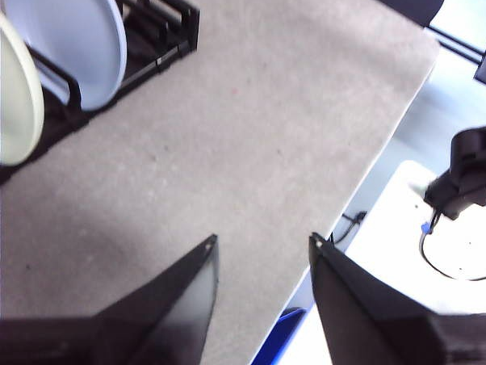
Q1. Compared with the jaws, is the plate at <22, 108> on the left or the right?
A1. Left

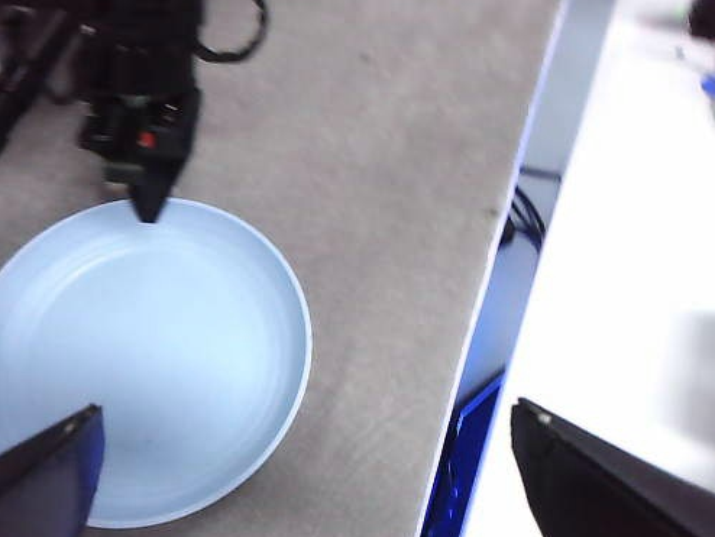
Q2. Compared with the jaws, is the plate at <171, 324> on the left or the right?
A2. Left

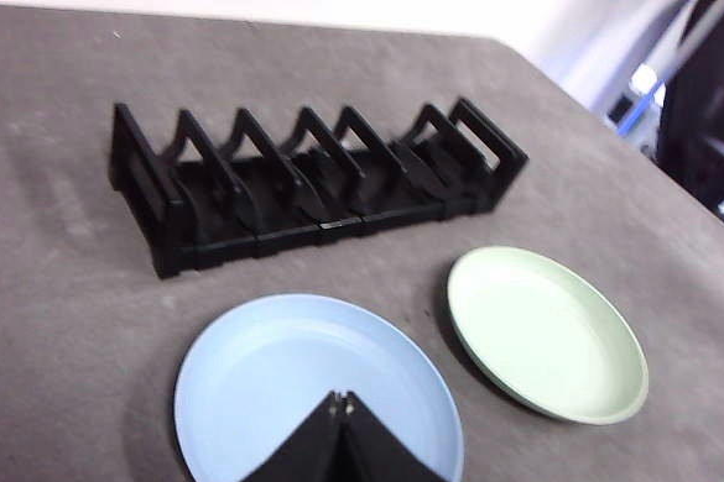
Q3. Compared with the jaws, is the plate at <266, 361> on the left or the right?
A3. Left

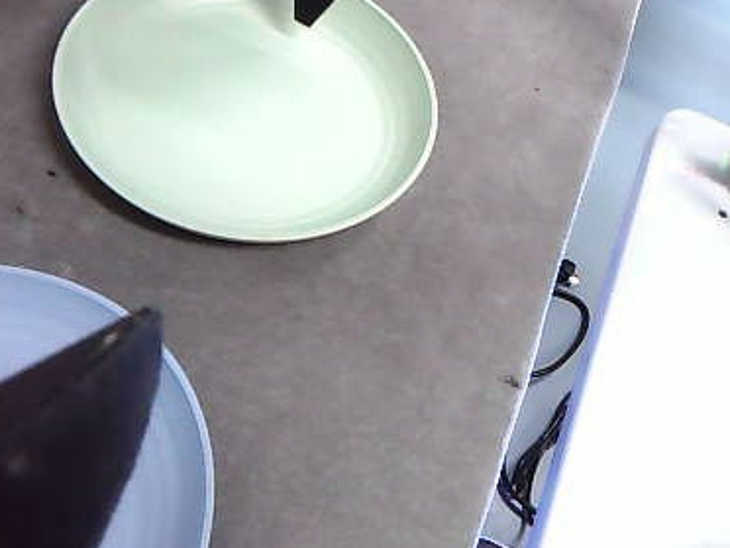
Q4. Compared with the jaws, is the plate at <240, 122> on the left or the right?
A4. Left

